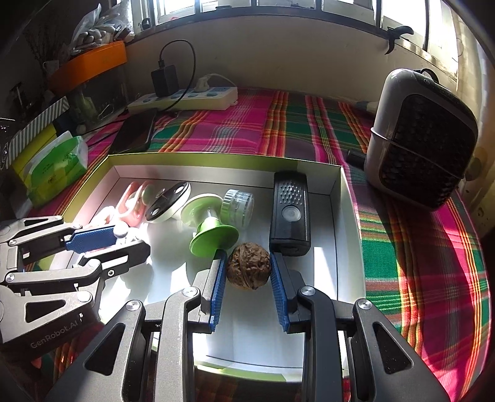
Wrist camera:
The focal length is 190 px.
> Which way in the image, up or down, should the robot move the black remote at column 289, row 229 to put it at the power strip?
up
> Would a finger opening of 0.012m be too small for the black remote?
yes
> Using the power strip as the baseline, is the black remote closer to the camera or farther from it?
closer
